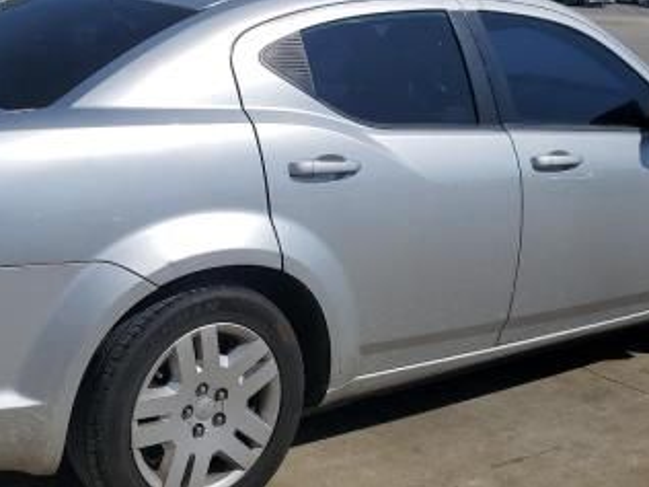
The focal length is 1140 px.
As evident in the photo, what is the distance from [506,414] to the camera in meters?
4.19

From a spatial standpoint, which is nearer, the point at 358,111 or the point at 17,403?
the point at 17,403

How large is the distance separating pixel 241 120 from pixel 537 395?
185 centimetres

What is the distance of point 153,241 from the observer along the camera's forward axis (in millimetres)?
2891

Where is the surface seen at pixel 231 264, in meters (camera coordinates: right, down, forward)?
(-0.25, 0.05, 3.03)

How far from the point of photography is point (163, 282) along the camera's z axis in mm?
2907

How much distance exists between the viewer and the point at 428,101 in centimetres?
368

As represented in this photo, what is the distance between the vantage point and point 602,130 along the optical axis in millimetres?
4171

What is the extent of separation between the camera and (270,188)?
10.3 ft

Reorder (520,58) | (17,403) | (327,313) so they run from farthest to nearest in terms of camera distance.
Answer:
(520,58), (327,313), (17,403)

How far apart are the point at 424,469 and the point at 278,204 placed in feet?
3.53

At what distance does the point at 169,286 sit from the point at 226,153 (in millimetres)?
396

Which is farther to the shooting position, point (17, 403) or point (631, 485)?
point (631, 485)

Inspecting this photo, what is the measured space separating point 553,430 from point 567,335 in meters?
0.36

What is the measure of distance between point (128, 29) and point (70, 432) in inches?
46.8

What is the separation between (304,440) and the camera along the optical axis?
3.87 meters

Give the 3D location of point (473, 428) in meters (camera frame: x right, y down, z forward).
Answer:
(0.51, 0.64, 4.04)

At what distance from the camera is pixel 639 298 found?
441 cm

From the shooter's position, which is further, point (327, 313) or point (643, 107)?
point (643, 107)

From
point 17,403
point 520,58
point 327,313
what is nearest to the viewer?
point 17,403

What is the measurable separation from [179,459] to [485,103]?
159cm

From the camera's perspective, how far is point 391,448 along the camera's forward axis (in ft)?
12.6

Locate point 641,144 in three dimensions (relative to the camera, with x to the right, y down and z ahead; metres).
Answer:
(1.15, -0.36, 4.27)
